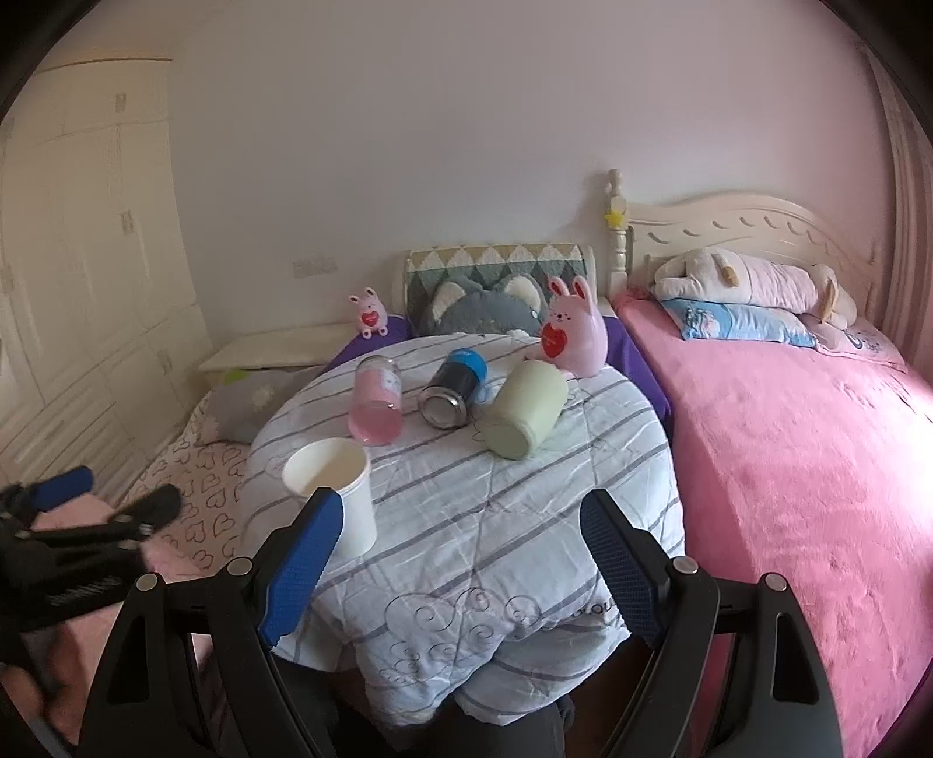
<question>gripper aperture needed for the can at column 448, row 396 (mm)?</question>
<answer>Approximately 58 millimeters.</answer>
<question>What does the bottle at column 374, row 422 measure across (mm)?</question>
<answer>Approximately 59 millimeters.</answer>
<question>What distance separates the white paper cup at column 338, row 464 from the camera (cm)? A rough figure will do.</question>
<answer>Approximately 28 centimeters.</answer>
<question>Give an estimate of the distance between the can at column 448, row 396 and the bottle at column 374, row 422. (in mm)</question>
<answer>Approximately 94 millimeters.</answer>
